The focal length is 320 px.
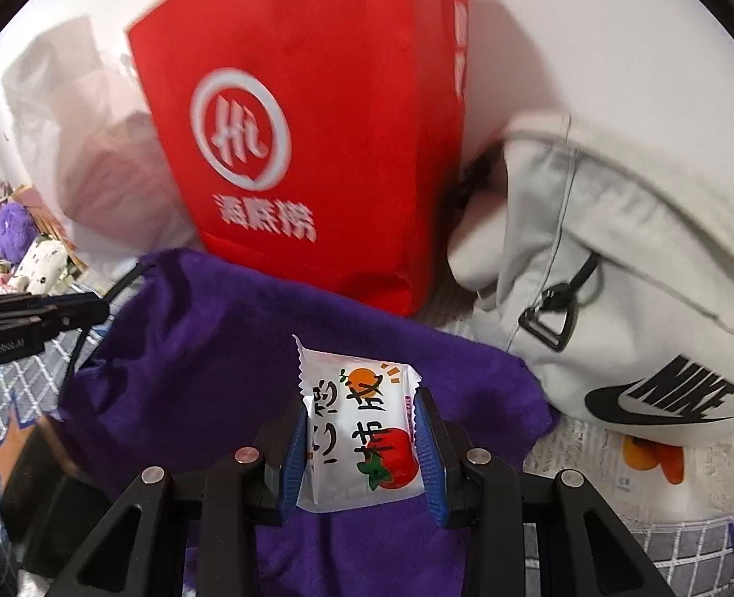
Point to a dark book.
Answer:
[46, 500]

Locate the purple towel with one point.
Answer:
(191,354)

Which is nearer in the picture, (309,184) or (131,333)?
(309,184)

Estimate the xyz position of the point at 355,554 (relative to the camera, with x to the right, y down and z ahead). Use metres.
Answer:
(-0.006, 0.143, 0.136)

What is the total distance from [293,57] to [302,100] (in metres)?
0.025

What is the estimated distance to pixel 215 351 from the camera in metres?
0.237

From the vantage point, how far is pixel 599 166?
112 millimetres

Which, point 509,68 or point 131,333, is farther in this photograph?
point 131,333

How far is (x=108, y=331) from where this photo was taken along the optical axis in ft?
0.714

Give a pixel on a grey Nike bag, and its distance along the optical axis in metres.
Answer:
(631, 298), 0.123 metres

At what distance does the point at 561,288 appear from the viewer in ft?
0.499

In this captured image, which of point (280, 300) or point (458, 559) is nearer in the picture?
point (458, 559)

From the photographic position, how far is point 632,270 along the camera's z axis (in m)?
0.118

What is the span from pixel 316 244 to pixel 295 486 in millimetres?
162

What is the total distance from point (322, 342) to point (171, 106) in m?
0.218

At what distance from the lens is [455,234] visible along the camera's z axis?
0.679 feet

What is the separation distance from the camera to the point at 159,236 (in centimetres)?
27.8

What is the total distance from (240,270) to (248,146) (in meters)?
0.115

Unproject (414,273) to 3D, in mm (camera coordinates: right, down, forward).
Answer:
(31, -16, 207)

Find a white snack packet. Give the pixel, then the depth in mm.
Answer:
(356, 427), 109 mm

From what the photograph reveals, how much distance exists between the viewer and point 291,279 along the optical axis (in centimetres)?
24.9
